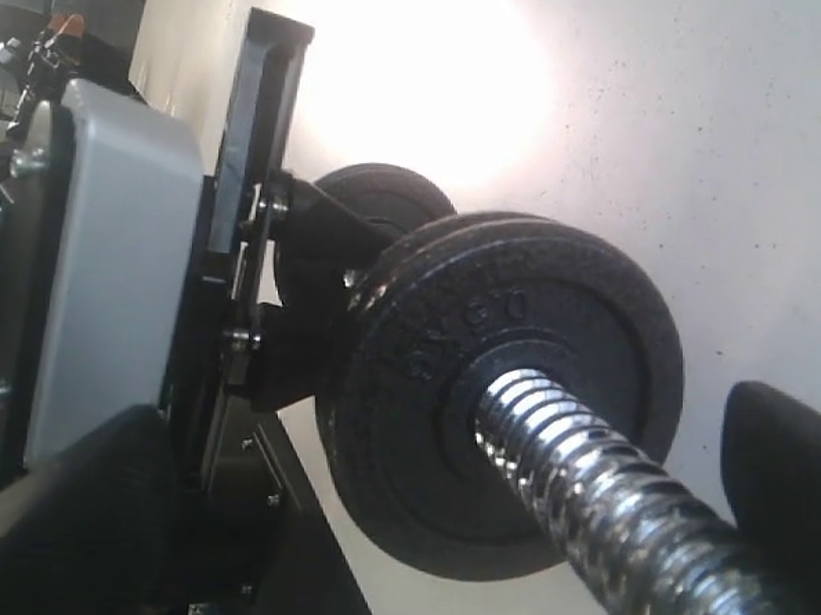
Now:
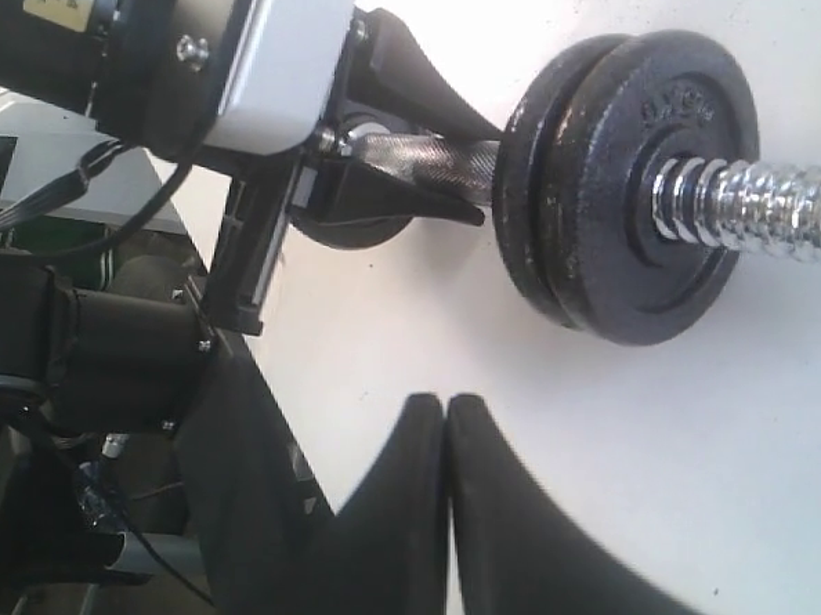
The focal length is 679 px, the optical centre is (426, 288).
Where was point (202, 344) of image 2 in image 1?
[271, 499]
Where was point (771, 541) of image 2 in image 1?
out of view
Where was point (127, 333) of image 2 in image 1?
[194, 498]
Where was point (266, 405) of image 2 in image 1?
[337, 565]
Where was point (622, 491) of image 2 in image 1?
out of view
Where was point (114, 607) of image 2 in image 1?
out of view
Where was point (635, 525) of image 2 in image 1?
out of view
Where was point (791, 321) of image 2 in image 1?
out of view
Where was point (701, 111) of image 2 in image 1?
moved
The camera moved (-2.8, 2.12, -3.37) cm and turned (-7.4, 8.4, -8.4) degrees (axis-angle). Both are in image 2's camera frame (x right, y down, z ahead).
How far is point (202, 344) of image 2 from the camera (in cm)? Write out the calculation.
In image 1: (271, 499)
Lens distortion: small
Without the rotation = (271, 499) rotated by (7.4, -8.4, 8.4) degrees = (145, 382)
Parallax in x = 145 - 202 = -57 px
Pixels from centre = 145 - 426 = -281 px
Depth = (focal length * move right - pixels from centre * move ahead) / parallax = (679 * (-2.8) - (-281) * (-3.37)) / (-57) = (-1901.2 - 946.97) / (-57) = -2848.17 / (-57) = 50.0 cm
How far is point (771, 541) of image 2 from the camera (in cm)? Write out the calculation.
In image 1: out of view, so can't triangulate
Depth by eye ~ 21.1 cm
